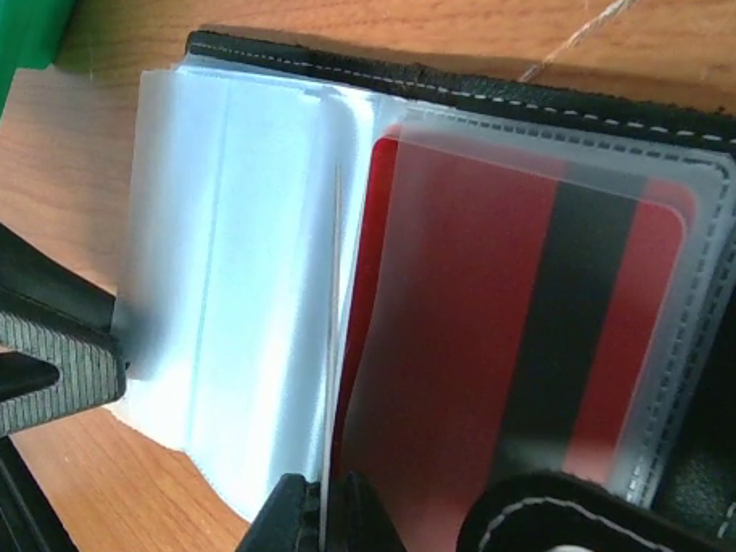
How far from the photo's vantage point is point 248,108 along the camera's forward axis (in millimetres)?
129

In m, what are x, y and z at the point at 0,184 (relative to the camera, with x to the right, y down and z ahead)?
(-0.208, -0.052, 0.341)

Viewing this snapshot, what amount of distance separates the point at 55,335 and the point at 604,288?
0.399 ft

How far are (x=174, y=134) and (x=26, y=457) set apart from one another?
285 mm

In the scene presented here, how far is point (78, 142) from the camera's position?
0.805 feet

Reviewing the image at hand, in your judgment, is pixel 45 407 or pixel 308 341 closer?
pixel 308 341

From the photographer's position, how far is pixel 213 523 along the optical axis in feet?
0.61

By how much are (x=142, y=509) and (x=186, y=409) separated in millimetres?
95

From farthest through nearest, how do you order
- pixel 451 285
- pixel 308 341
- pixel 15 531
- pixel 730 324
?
1. pixel 15 531
2. pixel 308 341
3. pixel 451 285
4. pixel 730 324

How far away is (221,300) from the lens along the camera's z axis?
0.463 ft

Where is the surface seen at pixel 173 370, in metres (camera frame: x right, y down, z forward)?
(-0.049, 0.024, 0.156)

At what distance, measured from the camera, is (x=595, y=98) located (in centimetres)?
8.8

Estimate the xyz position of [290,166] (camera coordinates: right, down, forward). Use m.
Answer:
(-0.015, -0.021, 0.122)

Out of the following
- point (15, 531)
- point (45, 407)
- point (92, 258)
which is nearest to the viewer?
point (45, 407)

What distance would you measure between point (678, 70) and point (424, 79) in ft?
0.13

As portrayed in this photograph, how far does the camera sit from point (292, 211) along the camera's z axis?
0.12m

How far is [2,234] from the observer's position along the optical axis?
0.551ft

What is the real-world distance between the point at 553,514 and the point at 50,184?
275 mm

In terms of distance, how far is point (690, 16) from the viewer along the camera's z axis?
0.269 ft

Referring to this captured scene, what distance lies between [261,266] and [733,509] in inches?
3.54

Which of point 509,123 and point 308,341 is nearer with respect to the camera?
point 509,123

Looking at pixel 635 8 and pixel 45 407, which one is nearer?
pixel 635 8

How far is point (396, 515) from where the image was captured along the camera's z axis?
0.349ft
